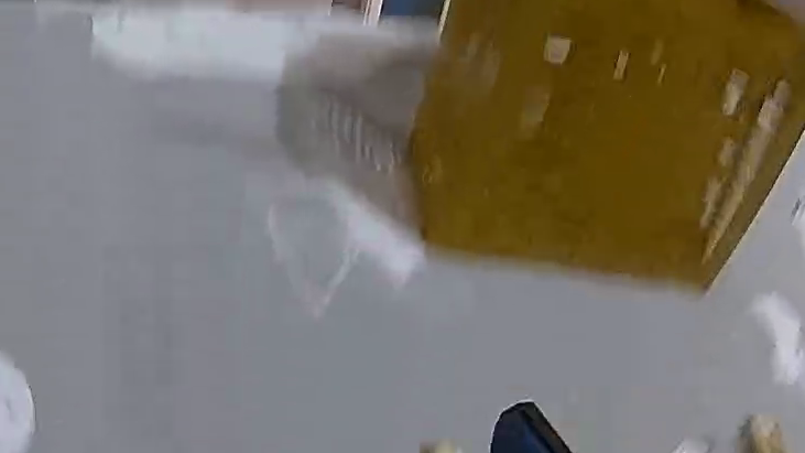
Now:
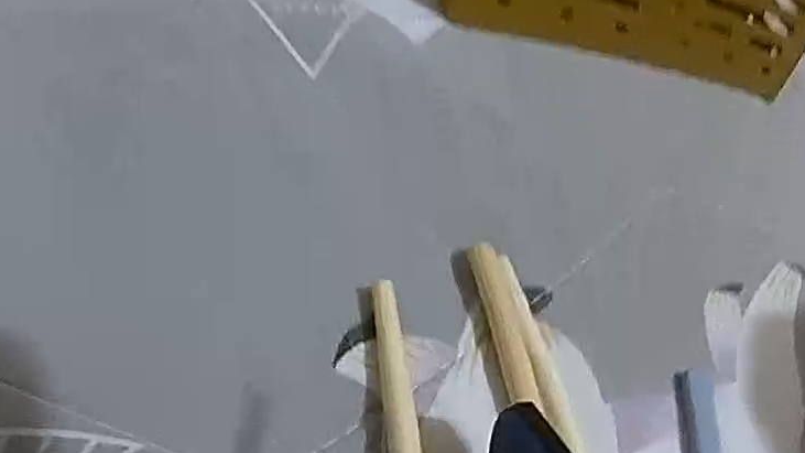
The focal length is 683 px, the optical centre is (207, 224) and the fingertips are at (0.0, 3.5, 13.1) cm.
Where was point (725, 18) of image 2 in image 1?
[663, 230]
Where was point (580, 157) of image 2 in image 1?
[526, 365]
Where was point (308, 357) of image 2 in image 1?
out of view
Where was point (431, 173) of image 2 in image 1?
[407, 387]
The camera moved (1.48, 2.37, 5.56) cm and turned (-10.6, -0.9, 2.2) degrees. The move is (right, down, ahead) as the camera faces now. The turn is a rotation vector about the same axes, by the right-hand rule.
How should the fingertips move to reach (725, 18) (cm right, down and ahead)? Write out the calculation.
In image 1: (663, 230)
Lens distortion: too large to triangulate
Estimated depth ≈ 17.7 cm
Right of the camera ≈ 17.8 cm
Down from the camera ≈ -7.1 cm
From the fingertips = (right, down, depth) - fingertips = (17.8, -7.1, 17.7) - (0.0, 3.5, 13.1) = (17.8, -10.6, 4.6) cm
Between the fingers? no
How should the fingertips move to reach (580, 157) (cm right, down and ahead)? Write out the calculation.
In image 1: (526, 365)
Lens distortion: too large to triangulate
Estimated depth ≈ 16.8 cm
Right of the camera ≈ 10.3 cm
Down from the camera ≈ -1.9 cm
From the fingertips = (right, down, depth) - fingertips = (10.3, -1.9, 16.8) - (0.0, 3.5, 13.1) = (10.3, -5.4, 3.7) cm
Between the fingers? no
